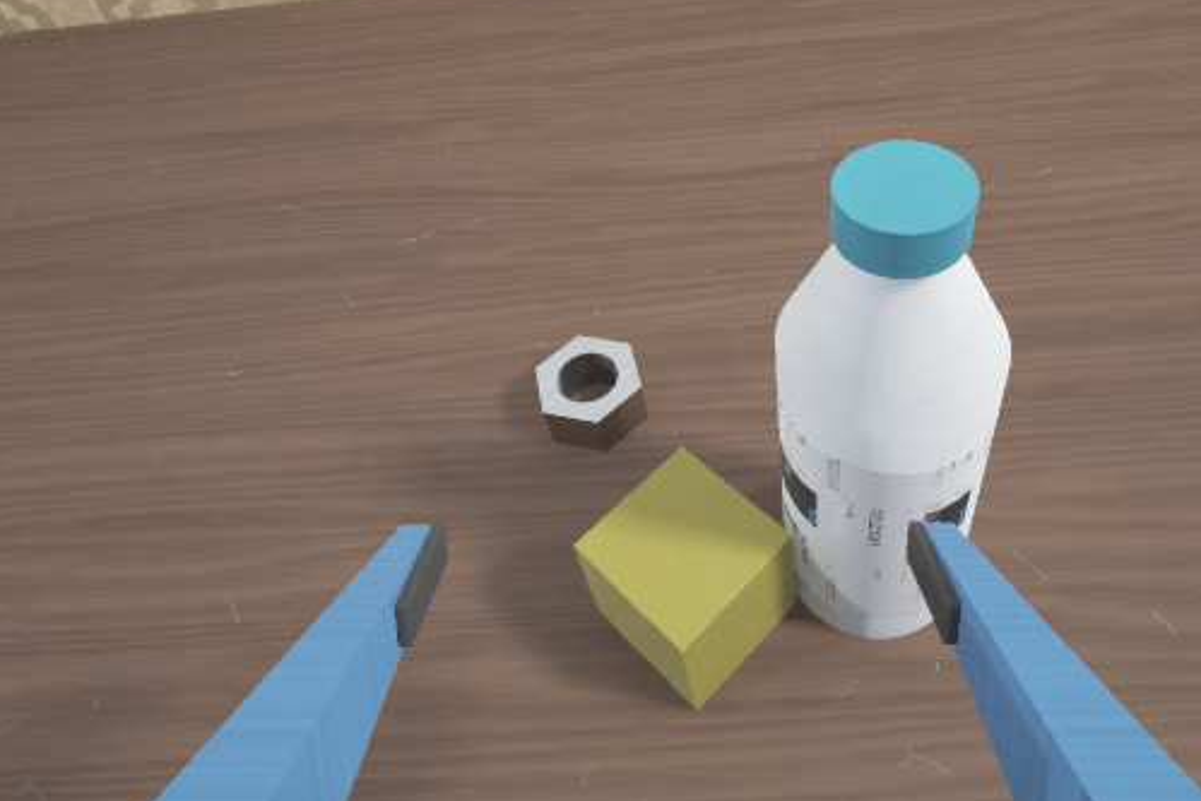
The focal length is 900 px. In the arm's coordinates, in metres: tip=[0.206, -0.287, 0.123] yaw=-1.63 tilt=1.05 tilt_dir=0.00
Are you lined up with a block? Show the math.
Block: at (689, 573)
Going straight down, the gripper lands at: (731, 776)
Error right in the picture ≈ -0.007 m
Error up in the picture ≈ 0.041 m
Picture right, in the arm's axes = (cos(yaw), sin(yaw)) = (cos(-1.63), sin(-1.63)) = (-0.059, -0.998)
Picture up, in the arm's axes = (-sin(yaw), cos(yaw)) = (0.998, -0.059)
Move = error right * picture right + error up * picture up = -0.007 * (-0.059, -0.998) + 0.041 * (0.998, -0.059) = (0.041, 0.005) m
Target = tip + move = (0.206, -0.287) + (0.041, 0.005) = (0.247, -0.282) m
Length of the move = sqrt(0.041^2 + 0.005^2) = 0.041 m
Lined up (within 0.02 m)? 0.041 >= 0.02, so no
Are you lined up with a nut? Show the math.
Nut: at (581, 374)
Going straight down, the gripper lands at: (731, 776)
Error right in the picture ≈ -0.054 m
Error up in the picture ≈ 0.147 m
Picture right, in the arm's axes = (cos(yaw), sin(yaw)) = (cos(-1.63), sin(-1.63)) = (-0.059, -0.998)
Picture up, in the arm's axes = (-sin(yaw), cos(yaw)) = (0.998, -0.059)
Move = error right * picture right + error up * picture up = -0.054 * (-0.059, -0.998) + 0.147 * (0.998, -0.059) = (0.150, 0.045) m
Target = tip + move = (0.206, -0.287) + (0.150, 0.045) = (0.356, -0.242) m
Length of the move = sqrt(0.150^2 + 0.045^2) = 0.157 m
Lined up (within 0.02 m)? 0.157 >= 0.02, so no
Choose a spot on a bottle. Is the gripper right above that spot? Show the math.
Bottle: at (886, 383)
Going straight down, the gripper lands at: (731, 776)
Error right in the picture ≈ 0.045 m
Error up in the picture ≈ 0.045 m
Picture right, in the arm's axes = (cos(yaw), sin(yaw)) = (cos(-1.63), sin(-1.63)) = (-0.059, -0.998)
Picture up, in the arm's axes = (-sin(yaw), cos(yaw)) = (0.998, -0.059)
Move = error right * picture right + error up * picture up = 0.045 * (-0.059, -0.998) + 0.045 * (0.998, -0.059) = (0.042, -0.048) m
Target = tip + move = (0.206, -0.287) + (0.042, -0.048) = (0.248, -0.335) m
Length of the move = sqrt(0.042^2 + (-0.048)^2) = 0.064 m
Lined up (within 0.02 m)? 0.064 >= 0.02, so no
